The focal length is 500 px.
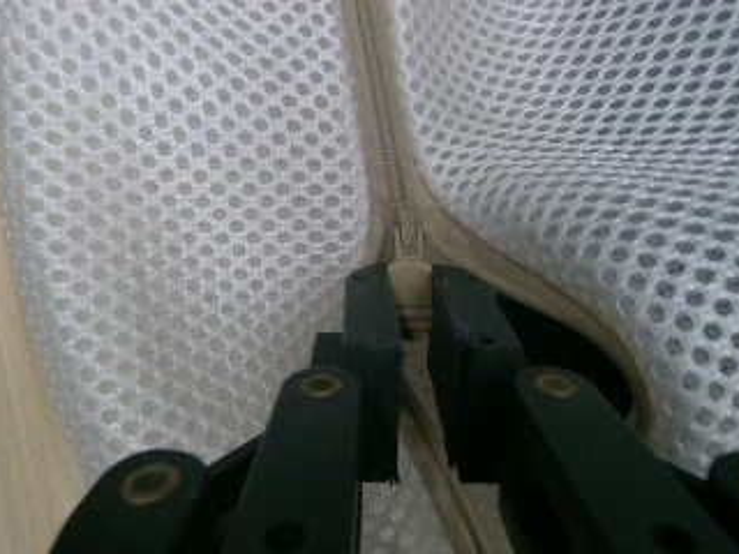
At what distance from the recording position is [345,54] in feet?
0.341

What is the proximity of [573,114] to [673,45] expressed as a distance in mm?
24

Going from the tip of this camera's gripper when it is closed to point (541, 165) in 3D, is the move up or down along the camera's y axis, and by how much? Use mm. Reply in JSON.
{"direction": "up", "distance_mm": 30}

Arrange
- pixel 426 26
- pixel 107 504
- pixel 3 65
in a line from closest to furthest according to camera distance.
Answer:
1. pixel 107 504
2. pixel 3 65
3. pixel 426 26

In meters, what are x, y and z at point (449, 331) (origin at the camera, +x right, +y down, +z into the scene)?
(0.012, 0.008, 0.076)

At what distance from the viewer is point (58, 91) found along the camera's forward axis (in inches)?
3.50

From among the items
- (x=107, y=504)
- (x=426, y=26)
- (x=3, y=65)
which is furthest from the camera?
(x=426, y=26)

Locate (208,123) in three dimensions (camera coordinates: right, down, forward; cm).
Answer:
(-3.1, -3.0, 9.7)

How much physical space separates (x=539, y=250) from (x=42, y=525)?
0.130 m

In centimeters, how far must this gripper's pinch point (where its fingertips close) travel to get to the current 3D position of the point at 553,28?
7.3

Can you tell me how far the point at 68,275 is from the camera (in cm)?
8.8

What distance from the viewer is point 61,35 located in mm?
89

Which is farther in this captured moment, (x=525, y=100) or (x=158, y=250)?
(x=525, y=100)

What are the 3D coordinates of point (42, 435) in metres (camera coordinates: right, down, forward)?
(-0.079, 0.038, 0.120)

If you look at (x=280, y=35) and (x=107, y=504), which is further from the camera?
(x=280, y=35)

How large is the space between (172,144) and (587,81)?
0.295 feet

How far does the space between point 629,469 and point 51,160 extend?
0.327ft

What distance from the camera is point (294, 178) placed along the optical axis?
10.1 centimetres

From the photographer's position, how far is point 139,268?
92 mm

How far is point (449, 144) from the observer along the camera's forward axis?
107 millimetres

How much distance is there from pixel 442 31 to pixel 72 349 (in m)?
0.100

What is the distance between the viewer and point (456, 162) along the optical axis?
0.349 ft

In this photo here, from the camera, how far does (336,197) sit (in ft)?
0.333

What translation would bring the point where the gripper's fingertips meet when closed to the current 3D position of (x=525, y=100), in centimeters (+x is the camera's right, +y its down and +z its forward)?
(2.7, -4.7, 0.1)

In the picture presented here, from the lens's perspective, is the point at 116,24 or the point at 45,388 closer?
the point at 116,24

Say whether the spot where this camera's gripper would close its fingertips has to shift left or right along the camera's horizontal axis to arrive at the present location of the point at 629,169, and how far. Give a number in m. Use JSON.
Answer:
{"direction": "right", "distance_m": 0.043}

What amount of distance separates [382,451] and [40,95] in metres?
0.085
